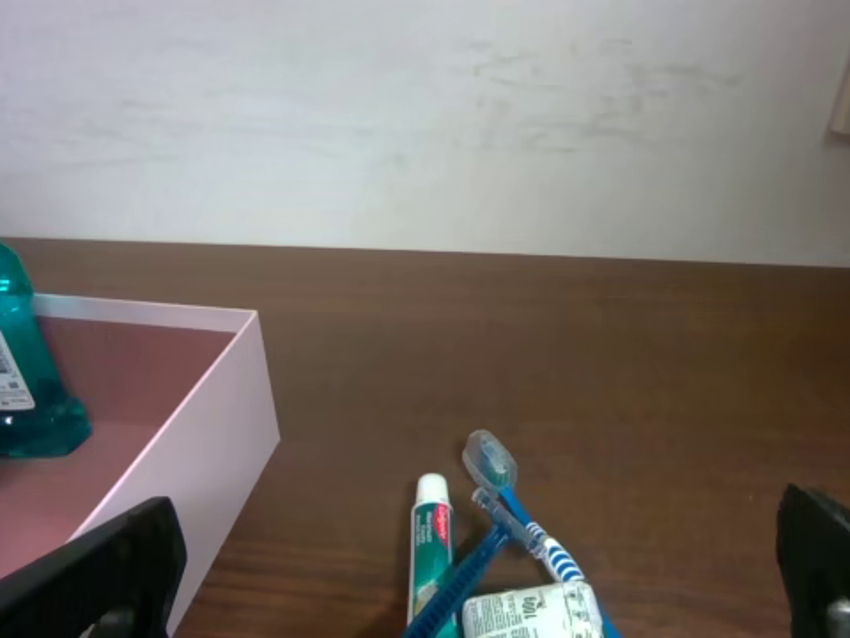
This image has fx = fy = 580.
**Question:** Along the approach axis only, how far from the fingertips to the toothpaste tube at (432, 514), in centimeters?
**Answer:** 14.3 centimeters

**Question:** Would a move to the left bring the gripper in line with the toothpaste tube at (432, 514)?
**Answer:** yep

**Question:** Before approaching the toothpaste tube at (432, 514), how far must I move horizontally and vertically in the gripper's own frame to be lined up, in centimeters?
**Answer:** left: 1.3 centimeters, then down: 13.3 centimeters

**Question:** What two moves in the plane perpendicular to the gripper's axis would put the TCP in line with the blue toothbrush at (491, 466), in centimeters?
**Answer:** right: 1.8 centimeters, then down: 13.6 centimeters

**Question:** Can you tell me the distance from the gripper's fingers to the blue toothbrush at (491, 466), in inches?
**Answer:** 9.0 inches

